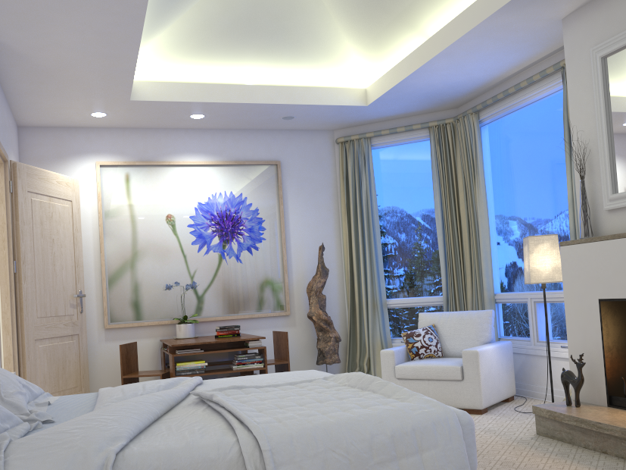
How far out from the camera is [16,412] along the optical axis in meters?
2.47

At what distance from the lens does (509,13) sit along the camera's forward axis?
13.4ft

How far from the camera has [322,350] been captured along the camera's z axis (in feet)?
19.9

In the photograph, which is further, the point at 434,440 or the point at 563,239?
the point at 563,239

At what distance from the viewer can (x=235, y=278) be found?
20.2 feet

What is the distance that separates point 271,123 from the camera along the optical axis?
620 centimetres

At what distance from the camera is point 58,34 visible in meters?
3.90

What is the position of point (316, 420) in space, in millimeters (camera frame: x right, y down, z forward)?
(12, 566, 2026)

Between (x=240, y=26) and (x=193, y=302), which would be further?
(x=193, y=302)

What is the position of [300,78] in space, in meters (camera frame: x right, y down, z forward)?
(-0.10, -1.32, 5.77)

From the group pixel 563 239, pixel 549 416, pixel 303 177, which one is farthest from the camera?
pixel 303 177

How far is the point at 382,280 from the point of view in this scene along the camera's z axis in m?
6.34

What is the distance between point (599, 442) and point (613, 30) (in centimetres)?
225

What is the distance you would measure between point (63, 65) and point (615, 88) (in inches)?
133

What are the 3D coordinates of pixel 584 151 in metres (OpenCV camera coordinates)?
(1.59, -0.48, 3.99)

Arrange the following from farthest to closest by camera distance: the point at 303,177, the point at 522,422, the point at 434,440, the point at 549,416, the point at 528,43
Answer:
the point at 303,177
the point at 528,43
the point at 522,422
the point at 549,416
the point at 434,440

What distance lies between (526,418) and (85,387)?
3468mm

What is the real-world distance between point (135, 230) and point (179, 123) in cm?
103

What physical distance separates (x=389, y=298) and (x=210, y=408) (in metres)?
4.21

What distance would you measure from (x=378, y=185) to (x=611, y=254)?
3.00m

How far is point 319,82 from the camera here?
19.2 ft

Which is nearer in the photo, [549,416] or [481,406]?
[549,416]

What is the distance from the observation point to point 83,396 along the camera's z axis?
311cm
